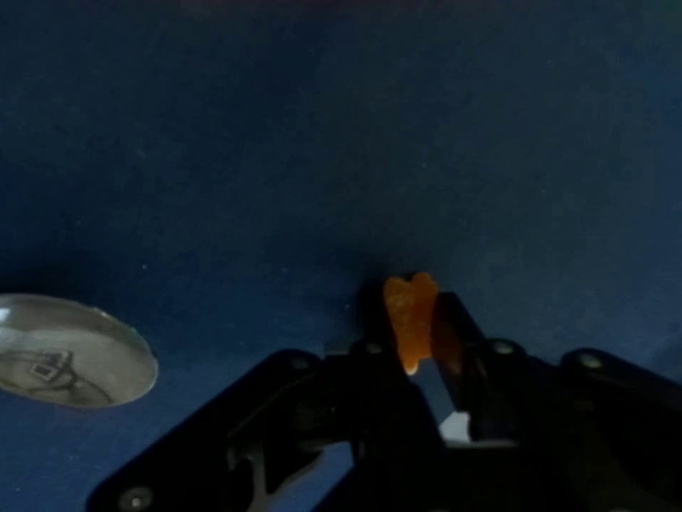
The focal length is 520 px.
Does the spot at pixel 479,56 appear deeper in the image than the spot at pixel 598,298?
no

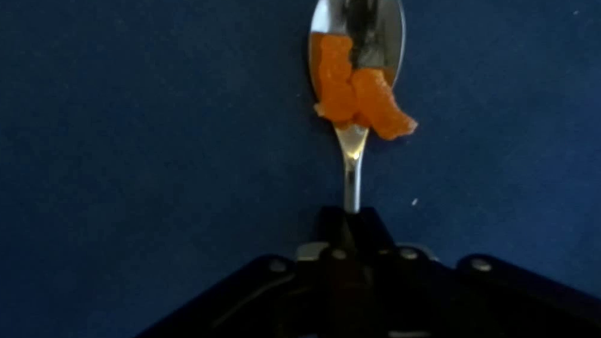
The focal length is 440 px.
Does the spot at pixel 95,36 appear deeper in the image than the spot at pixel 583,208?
no

